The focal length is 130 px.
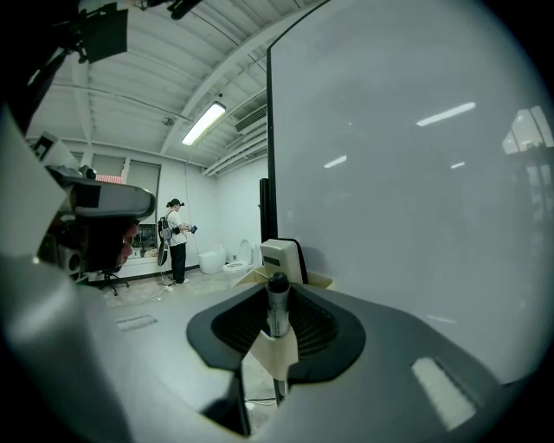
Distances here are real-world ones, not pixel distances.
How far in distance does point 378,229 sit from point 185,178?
3846 mm

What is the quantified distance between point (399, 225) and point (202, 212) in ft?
12.28

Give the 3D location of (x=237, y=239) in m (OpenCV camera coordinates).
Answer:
(-0.986, 0.484, 3.043)

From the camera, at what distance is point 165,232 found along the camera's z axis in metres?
1.85

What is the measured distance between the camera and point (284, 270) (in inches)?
6.09

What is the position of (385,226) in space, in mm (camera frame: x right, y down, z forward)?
(116, 8, 118)

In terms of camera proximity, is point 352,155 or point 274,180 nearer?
point 352,155

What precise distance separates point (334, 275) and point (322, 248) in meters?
0.04

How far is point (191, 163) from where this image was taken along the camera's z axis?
9.751ft

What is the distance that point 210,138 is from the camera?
7.378 ft

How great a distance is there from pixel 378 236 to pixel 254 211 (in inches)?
105.04

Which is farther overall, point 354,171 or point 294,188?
point 294,188

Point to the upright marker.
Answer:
(278, 305)

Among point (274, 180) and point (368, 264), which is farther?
point (274, 180)

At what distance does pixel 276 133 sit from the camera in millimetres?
243

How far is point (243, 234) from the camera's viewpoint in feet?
9.58

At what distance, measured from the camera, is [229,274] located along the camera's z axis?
1.77 m

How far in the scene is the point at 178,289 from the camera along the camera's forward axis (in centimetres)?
174.8
